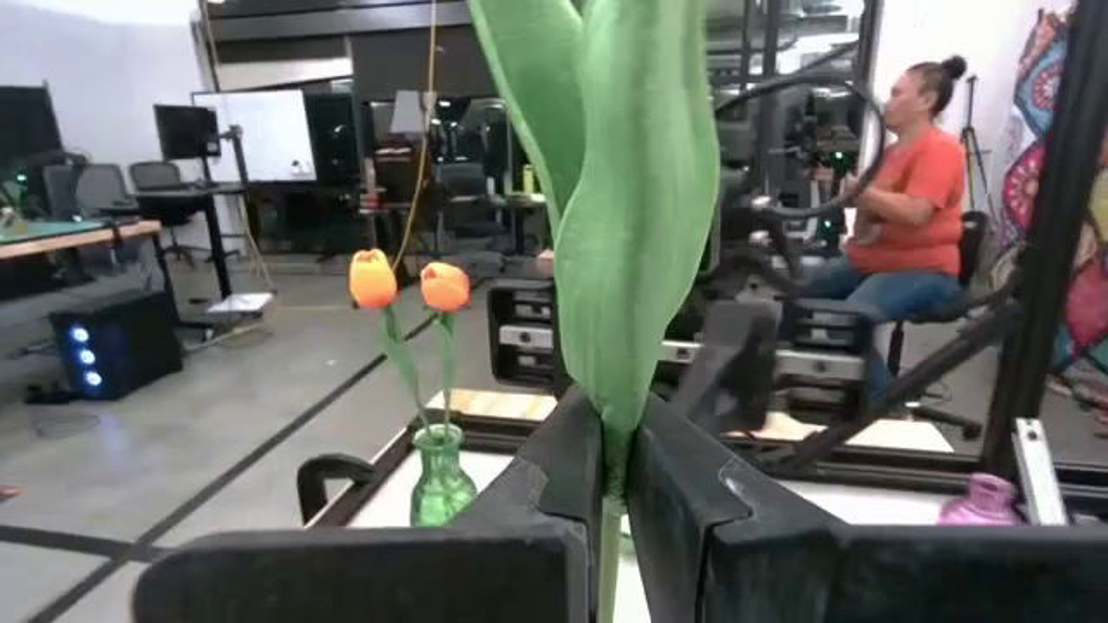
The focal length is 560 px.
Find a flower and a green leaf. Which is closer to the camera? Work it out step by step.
Flower: pixel (371, 274), depth ~ 42.2 cm
Green leaf: pixel (636, 217), depth ~ 8.3 cm
Compare the depths: 8.3 < 42.2
Closer: green leaf
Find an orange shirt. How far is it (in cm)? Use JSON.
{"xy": [921, 173], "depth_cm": 198.9}
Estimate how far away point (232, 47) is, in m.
4.63
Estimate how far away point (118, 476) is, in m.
2.28
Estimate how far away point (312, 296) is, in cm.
482.2
